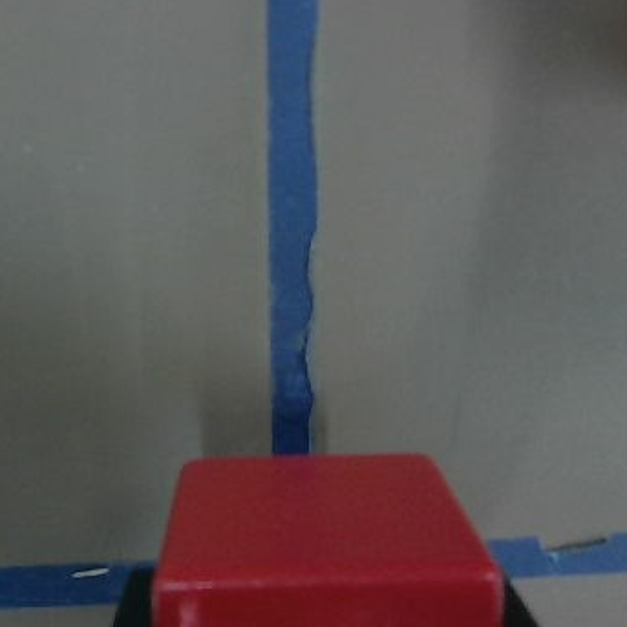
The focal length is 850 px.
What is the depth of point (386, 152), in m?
0.17
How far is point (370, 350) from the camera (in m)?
0.18
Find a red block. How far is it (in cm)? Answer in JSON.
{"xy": [328, 593], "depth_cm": 11.8}
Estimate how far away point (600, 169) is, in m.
0.17
